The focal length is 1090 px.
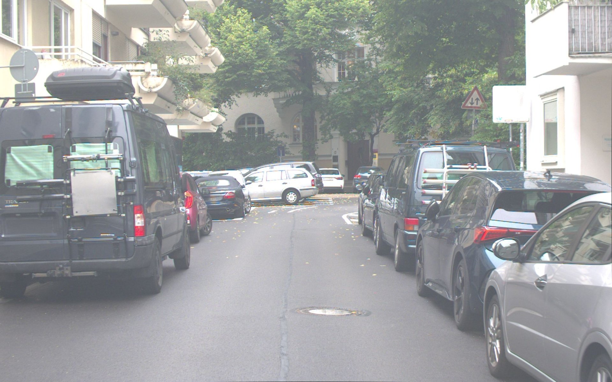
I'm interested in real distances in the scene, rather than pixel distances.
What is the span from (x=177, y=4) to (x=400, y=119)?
26248 mm

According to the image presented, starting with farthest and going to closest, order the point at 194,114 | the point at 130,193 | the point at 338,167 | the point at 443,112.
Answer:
the point at 338,167 → the point at 443,112 → the point at 194,114 → the point at 130,193

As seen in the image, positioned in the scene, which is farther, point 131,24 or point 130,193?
point 131,24

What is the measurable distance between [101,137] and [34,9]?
10732 mm

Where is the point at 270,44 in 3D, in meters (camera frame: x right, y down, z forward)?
(-1.77, -7.44, 57.17)

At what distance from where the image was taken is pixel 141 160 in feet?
41.9

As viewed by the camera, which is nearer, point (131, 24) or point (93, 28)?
point (93, 28)

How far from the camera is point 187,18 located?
1394 inches

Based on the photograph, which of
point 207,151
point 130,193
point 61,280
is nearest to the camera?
point 130,193

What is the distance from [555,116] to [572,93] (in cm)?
224

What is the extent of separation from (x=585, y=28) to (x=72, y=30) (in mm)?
12730

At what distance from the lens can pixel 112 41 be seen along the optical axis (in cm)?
3109

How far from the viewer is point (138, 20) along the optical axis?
111 feet

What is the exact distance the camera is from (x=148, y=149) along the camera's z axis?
12.8 m

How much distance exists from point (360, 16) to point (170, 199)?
43.1m

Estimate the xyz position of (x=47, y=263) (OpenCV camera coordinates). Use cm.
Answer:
(-298, 89, 1274)

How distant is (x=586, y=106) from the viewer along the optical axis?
21.0 m

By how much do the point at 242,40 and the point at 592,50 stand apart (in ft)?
128

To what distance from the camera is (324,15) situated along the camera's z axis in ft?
182

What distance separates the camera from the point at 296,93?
7118 centimetres

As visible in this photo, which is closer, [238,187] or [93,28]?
[93,28]

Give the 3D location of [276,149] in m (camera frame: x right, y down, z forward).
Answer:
(-1.62, -2.23, 64.84)

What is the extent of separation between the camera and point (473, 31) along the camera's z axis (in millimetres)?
33684
